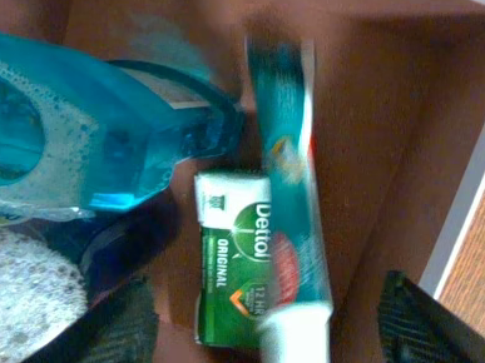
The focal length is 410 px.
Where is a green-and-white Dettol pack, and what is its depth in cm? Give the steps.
Pixel: (232, 192)
Opposite edges: (233, 171), (234, 345)
Size in pixels = √((234 − 233)² + (345 − 171)²) = 174 px
Actual size ≈ 8.5 cm
Distance = focal length × actual size / size in pixels = 410 × 8.5 / 174 = 20.0 cm
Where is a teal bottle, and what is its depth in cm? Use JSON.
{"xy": [100, 122], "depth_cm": 8.3}
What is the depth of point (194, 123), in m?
0.134
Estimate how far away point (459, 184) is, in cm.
11.8
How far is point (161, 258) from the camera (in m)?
0.227
